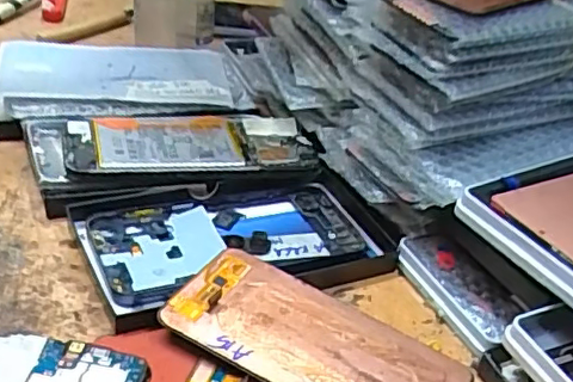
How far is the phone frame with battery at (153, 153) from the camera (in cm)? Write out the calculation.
Opposite edges: (29, 151), (306, 139)
Physical size ~ 18.7 cm
Size in pixels = sqrt((306 - 29)**2 + (151 - 139)**2) = 277 px
Focal length ~ 670 px
Depth = focal length * physical size / size in pixels = 670 * 18.7 / 277 = 45.2 cm
